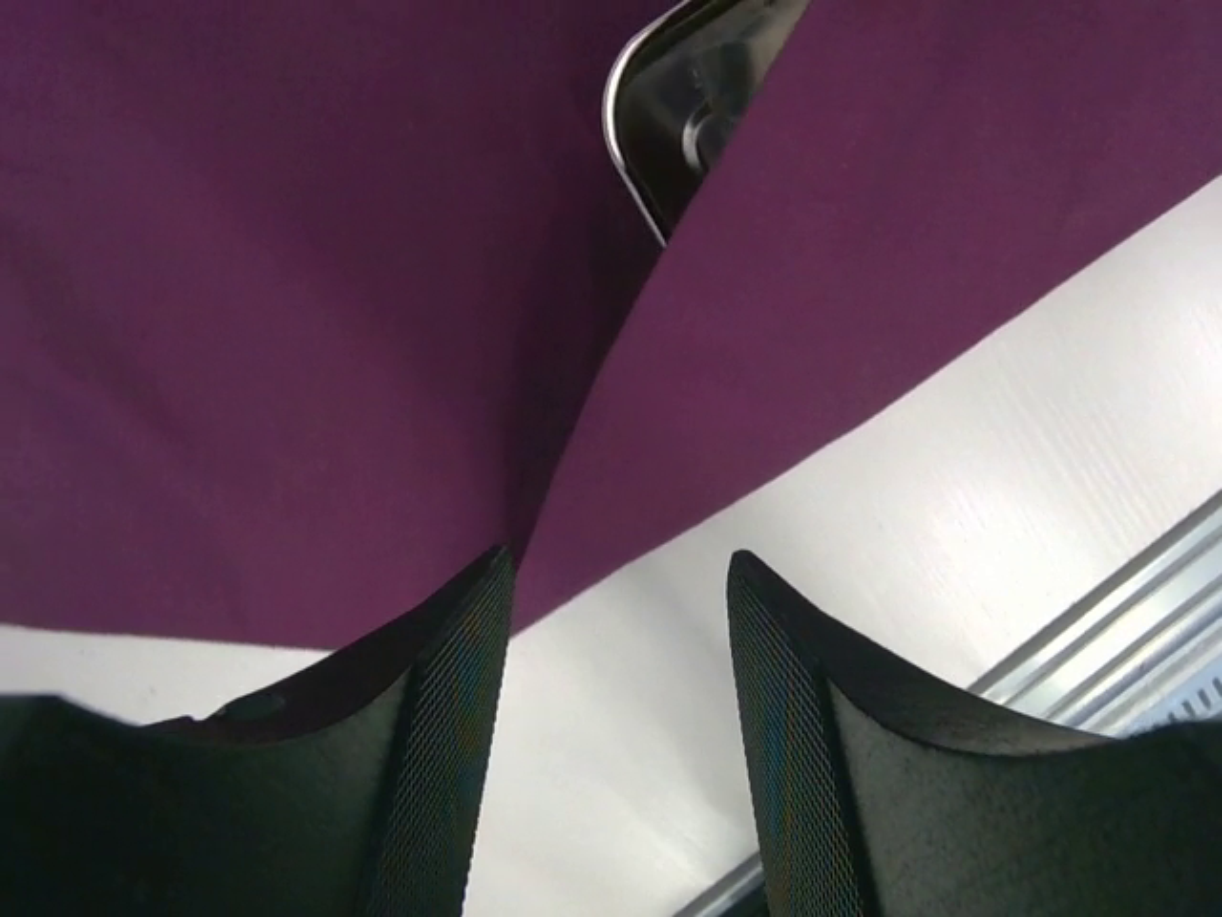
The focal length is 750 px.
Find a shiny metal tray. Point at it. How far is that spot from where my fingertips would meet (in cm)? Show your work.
Where the fingertips would meet: pixel (618, 566), depth ≈ 14.9 cm
Shiny metal tray: pixel (669, 115), depth ≈ 26.1 cm
Forward = object depth − fingertip depth = 26.1 − 14.9 = 11.2 cm
Right of the fingertips ≈ 1.7 cm
Down from the fingertips ≈ -14.3 cm
Straight-line distance = √(forward² + right² + down²) = √(11.2² + 1.7² + (-14.3)²) = 18.2 cm
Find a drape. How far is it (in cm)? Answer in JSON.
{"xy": [287, 287], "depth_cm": 27.6}
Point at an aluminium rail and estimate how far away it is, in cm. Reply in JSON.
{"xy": [1125, 612], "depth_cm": 41.3}
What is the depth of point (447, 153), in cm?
27.2
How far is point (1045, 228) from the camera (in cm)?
32.1
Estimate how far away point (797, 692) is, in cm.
8.9
